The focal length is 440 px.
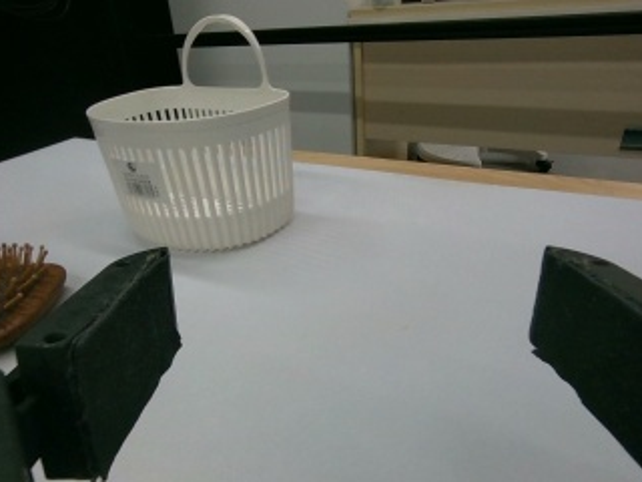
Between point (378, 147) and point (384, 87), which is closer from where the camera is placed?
point (384, 87)

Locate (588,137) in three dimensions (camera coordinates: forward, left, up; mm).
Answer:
(1270, -779, 301)

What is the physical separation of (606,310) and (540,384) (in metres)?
0.141

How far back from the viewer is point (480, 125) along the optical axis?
1.389 meters

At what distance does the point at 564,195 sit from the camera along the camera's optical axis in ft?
1.217

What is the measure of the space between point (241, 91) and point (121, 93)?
137.9 centimetres

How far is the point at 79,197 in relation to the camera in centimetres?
44.5

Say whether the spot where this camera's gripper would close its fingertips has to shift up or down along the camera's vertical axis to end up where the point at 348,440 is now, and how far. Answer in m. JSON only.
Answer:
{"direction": "down", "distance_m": 0.076}

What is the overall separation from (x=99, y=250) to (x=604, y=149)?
1.390 m

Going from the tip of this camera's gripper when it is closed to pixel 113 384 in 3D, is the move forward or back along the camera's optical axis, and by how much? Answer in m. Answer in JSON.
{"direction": "back", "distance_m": 0.042}

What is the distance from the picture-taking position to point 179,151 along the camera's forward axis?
28.0 cm

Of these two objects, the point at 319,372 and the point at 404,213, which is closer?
the point at 319,372

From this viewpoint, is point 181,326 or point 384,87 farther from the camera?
point 384,87

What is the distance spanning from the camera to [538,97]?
50.13 inches

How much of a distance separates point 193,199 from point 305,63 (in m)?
1.344

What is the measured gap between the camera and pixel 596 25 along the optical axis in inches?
34.67

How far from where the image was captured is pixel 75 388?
0.201ft

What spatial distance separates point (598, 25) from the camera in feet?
2.882

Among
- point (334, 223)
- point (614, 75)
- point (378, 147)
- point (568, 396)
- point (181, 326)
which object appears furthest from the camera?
point (378, 147)

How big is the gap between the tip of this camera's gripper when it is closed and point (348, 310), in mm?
147

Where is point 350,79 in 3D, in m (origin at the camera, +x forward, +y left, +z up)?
(1.469, -0.098, 0.545)

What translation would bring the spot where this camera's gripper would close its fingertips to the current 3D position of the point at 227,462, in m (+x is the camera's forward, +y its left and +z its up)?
(0.062, 0.045, -0.083)

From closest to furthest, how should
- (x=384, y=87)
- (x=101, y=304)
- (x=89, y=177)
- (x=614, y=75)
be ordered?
(x=101, y=304), (x=89, y=177), (x=614, y=75), (x=384, y=87)

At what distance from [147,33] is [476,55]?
106.7cm

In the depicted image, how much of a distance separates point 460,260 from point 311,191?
169 mm

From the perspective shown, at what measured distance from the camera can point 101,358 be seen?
6.7cm

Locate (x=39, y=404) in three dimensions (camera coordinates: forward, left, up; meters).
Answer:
(0.062, 0.041, -0.024)
